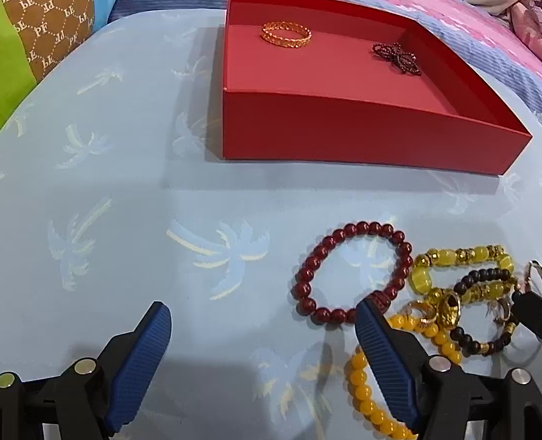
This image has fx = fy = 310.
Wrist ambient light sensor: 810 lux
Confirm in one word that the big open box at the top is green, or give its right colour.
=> Red
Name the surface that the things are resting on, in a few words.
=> A pale blue-grey tabletop
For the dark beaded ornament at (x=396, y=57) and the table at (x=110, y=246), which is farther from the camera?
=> The dark beaded ornament.
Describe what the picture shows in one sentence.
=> Several beaded bracelets in dark red, yellow, orange and black lie on a pale surface near an open red box, with black gripper fingers at the bottom edge.
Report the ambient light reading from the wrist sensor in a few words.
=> 810 lux
